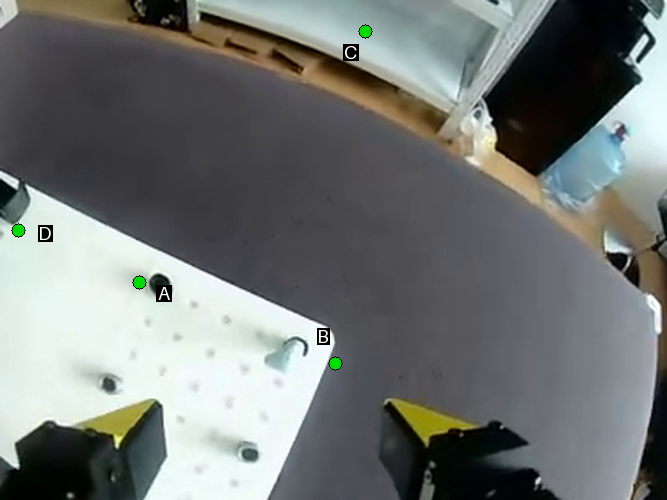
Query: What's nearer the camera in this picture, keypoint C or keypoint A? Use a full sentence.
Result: In this photo, of keypoint C and keypoint A, the one closer to the camera is keypoint A.
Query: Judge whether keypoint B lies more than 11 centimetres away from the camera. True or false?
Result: true
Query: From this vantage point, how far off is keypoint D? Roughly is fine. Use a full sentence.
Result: The distance from the camera to keypoint D is 18 centimetres.
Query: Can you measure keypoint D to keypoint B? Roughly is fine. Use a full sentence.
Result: The distance from keypoint D to keypoint B is 22 centimetres.
